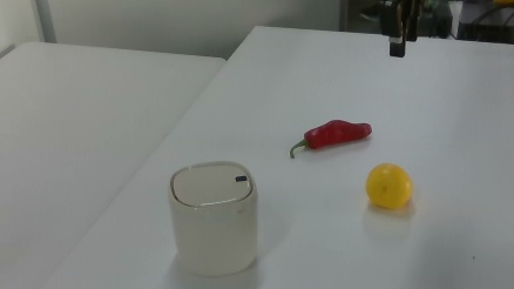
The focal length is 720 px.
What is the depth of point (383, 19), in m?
0.980
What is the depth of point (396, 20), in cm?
97.0
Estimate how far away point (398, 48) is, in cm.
102.7
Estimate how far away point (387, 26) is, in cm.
100.3
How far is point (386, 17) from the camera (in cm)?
97.8
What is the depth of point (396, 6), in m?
0.953
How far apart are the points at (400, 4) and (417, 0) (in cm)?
5.0
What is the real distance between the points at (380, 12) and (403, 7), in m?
0.045
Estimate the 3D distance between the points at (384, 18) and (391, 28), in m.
0.027
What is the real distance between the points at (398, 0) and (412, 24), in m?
0.080
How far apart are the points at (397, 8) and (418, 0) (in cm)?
8.3
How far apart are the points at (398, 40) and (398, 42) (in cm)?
0.4
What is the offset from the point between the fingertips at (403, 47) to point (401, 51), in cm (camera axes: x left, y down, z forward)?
0.9, 1.2, -2.7
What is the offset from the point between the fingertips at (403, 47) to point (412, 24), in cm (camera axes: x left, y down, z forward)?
-1.2, -3.3, -0.8
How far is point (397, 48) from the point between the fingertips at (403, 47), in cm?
3.9
